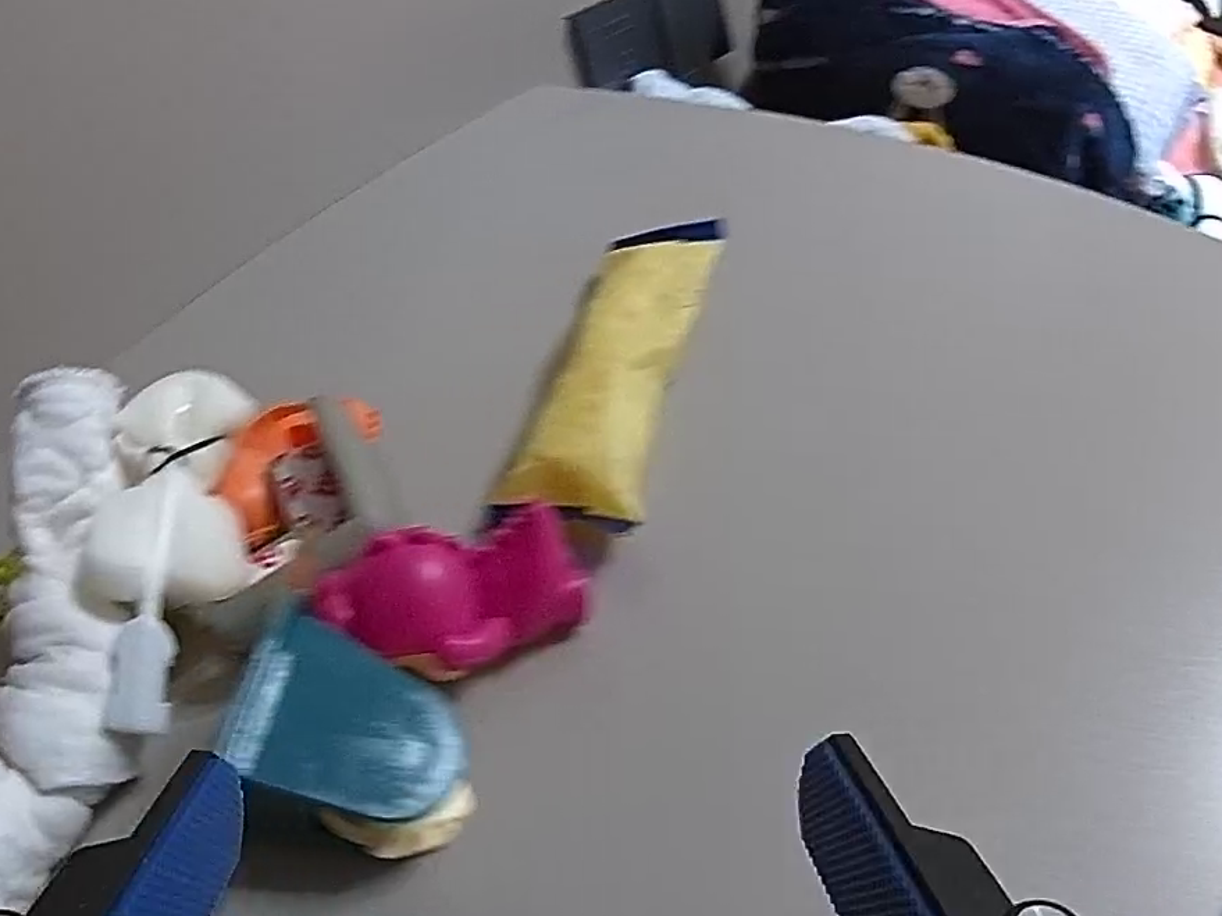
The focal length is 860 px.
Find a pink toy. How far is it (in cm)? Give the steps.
Pixel: (434, 603)
Edges: (421, 527), (481, 666)
Apparent size = √((481 − 421)² + (666 − 527)²) = 151 px
True size ≈ 3.7 cm
Distance = focal length × true size / apparent size = 860 × 3.7 / 151 = 21.1 cm
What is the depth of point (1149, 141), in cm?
58.8
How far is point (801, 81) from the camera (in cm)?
54.7
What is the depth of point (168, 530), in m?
0.226
